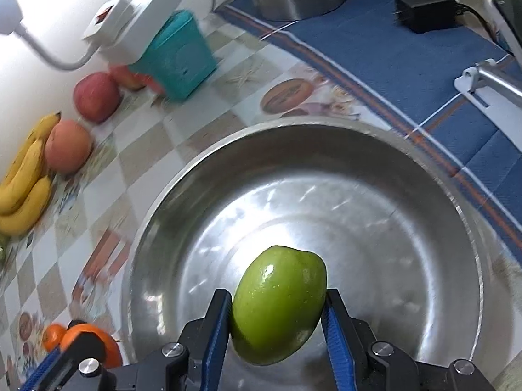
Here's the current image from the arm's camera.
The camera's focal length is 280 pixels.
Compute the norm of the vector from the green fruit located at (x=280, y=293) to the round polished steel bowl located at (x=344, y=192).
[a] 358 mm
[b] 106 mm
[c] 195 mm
b
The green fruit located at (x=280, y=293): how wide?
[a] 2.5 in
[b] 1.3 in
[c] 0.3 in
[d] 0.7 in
b
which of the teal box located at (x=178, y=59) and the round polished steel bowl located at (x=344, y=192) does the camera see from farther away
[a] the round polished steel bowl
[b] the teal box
b
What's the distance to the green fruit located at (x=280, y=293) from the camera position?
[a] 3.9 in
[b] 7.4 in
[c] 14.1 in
a
